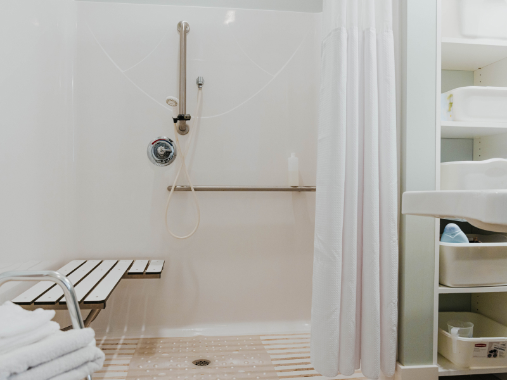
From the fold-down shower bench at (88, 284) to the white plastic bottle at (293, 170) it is 1.29 meters.
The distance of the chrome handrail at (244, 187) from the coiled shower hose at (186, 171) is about 0.36 meters.
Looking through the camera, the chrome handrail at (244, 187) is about 2.55 meters away.
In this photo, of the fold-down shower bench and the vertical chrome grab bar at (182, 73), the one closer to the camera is the fold-down shower bench.
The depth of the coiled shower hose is 2.46 meters.
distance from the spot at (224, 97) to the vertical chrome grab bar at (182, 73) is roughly 0.29 meters
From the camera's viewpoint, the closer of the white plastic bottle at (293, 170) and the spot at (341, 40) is the spot at (341, 40).
